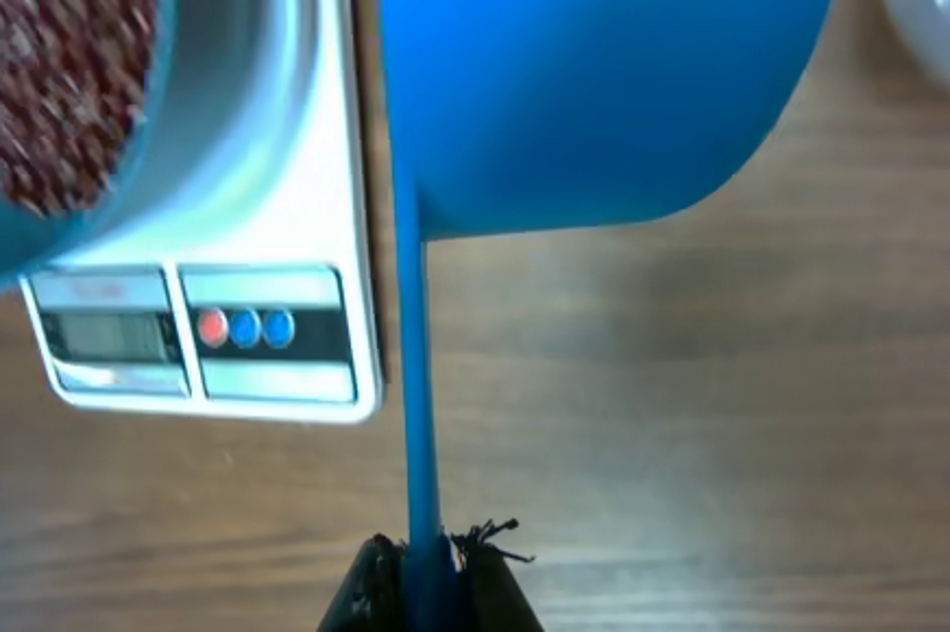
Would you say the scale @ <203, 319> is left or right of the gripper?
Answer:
left
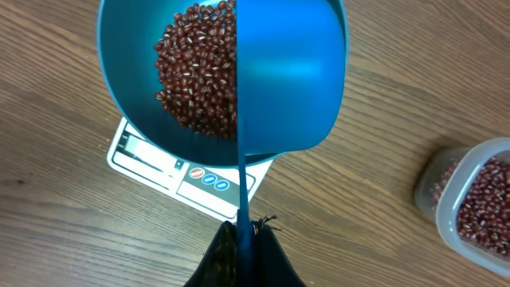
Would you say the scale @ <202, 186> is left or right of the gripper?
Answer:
left
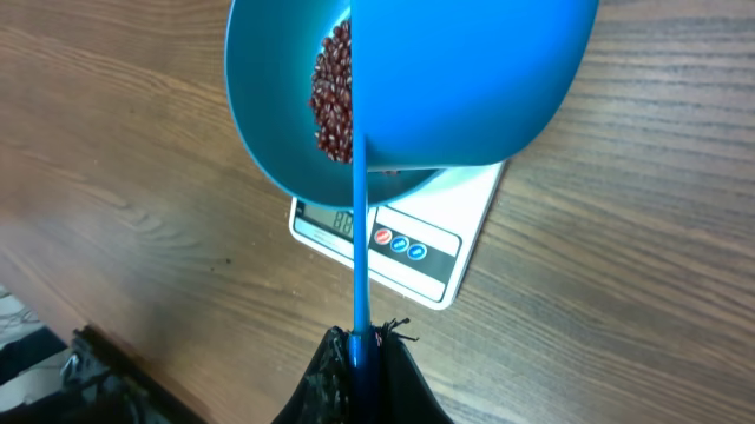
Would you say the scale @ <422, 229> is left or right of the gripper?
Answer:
right
